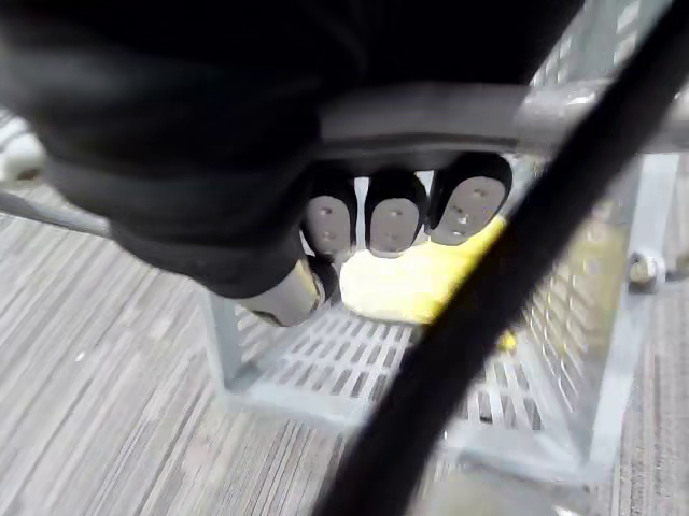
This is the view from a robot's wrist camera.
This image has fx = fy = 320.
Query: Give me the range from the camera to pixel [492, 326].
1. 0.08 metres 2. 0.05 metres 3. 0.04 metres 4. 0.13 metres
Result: 2
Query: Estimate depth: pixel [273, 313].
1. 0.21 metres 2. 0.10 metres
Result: 2
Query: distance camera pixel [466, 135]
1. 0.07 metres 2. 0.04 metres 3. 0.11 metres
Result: 1
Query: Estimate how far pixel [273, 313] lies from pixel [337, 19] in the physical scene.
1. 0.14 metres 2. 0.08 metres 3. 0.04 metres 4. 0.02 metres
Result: 2
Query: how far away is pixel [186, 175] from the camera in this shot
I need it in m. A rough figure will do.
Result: 0.06 metres
